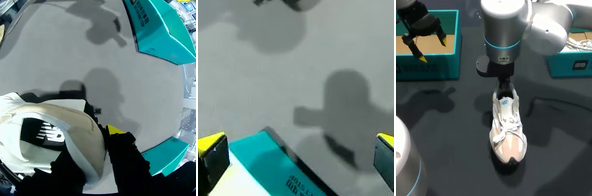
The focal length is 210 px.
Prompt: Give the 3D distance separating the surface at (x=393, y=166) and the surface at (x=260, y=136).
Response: 0.246 meters

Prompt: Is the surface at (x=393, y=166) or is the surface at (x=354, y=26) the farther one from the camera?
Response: the surface at (x=354, y=26)

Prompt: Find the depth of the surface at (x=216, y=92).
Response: 0.362 meters

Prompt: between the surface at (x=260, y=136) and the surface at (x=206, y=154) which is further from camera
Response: the surface at (x=260, y=136)

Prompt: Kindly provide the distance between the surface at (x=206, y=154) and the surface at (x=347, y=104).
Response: 0.267 meters

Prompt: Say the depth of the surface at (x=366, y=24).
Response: 0.320 meters

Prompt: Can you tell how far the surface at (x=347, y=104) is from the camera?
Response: 0.322 meters

